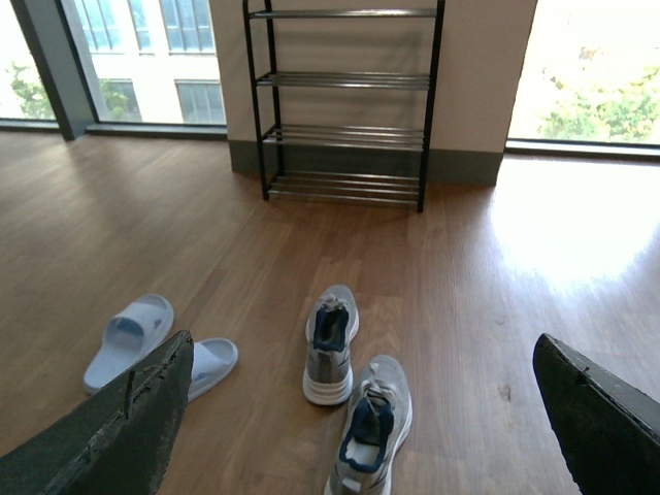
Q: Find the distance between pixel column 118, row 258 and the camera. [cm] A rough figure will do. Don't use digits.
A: One hundred six centimetres
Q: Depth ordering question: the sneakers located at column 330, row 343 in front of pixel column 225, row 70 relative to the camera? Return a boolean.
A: True
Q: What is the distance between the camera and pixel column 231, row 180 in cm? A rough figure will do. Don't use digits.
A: One hundred forty-seven centimetres
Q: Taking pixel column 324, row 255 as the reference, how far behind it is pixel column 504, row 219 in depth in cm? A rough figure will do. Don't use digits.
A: Seventeen centimetres
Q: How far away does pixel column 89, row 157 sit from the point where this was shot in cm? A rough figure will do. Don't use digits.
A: One hundred sixty-nine centimetres
